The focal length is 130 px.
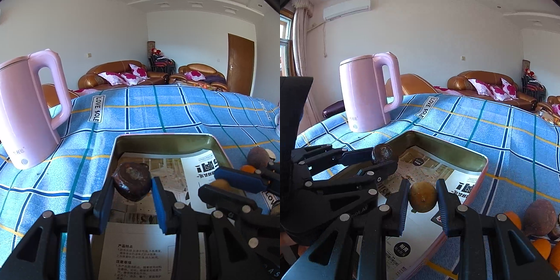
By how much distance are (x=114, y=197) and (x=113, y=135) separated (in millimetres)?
143

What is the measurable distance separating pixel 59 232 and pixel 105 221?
0.108ft

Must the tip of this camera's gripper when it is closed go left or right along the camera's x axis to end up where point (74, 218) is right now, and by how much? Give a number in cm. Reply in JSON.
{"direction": "left", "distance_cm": 3.0}

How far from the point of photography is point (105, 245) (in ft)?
0.332

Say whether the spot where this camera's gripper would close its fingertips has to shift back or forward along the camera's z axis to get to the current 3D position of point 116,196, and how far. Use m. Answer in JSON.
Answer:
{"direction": "forward", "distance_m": 0.023}

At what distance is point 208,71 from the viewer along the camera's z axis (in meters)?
2.940

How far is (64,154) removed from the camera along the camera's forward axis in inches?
8.69

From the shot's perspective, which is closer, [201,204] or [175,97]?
[201,204]

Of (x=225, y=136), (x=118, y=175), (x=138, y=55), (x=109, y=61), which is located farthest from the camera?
(x=138, y=55)

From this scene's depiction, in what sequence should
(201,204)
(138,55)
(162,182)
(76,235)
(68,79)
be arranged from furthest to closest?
(138,55)
(68,79)
(162,182)
(201,204)
(76,235)

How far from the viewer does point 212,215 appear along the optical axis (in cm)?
6.2

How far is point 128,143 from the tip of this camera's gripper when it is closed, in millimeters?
83

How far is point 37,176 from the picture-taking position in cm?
17.4

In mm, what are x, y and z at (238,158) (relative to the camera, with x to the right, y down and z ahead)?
(188, 32, 197)

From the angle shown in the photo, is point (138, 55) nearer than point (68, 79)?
No

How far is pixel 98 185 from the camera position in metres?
0.168

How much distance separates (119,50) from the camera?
8.803ft

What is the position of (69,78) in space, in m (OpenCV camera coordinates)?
(-1.243, -1.126, 1.921)

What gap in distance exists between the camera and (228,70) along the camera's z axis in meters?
2.889

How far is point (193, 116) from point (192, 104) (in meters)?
0.046

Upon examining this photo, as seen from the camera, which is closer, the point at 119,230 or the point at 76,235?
the point at 76,235

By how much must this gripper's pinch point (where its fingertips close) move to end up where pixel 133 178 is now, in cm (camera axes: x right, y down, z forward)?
(0.3, -0.9, -1.9)

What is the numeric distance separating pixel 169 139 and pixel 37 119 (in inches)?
9.54

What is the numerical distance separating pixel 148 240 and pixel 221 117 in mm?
340

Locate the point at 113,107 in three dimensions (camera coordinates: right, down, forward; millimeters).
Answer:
(-67, -83, 320)

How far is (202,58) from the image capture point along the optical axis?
309.2cm

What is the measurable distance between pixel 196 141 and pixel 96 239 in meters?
0.186
